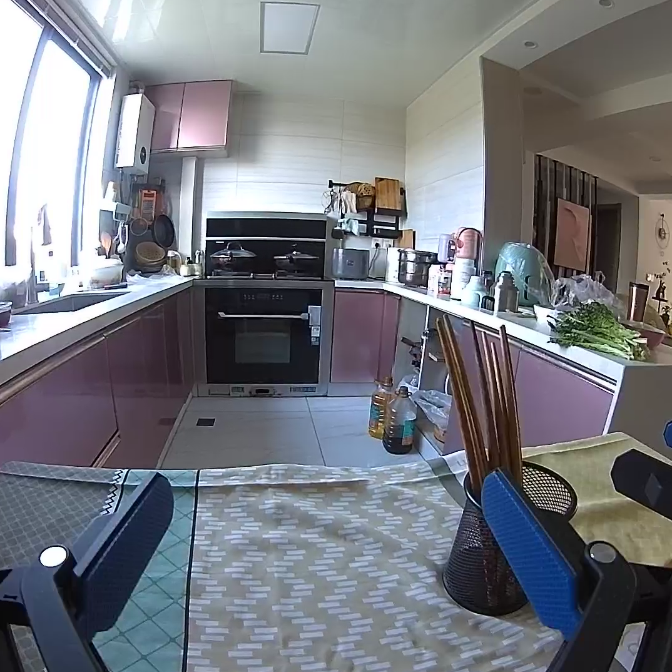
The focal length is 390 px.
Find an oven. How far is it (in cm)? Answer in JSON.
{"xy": [264, 336], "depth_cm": 250.4}
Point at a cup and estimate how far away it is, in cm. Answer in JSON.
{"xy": [480, 555], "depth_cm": 23.5}
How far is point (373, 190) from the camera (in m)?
2.810
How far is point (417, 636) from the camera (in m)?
0.221
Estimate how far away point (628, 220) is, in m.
3.389
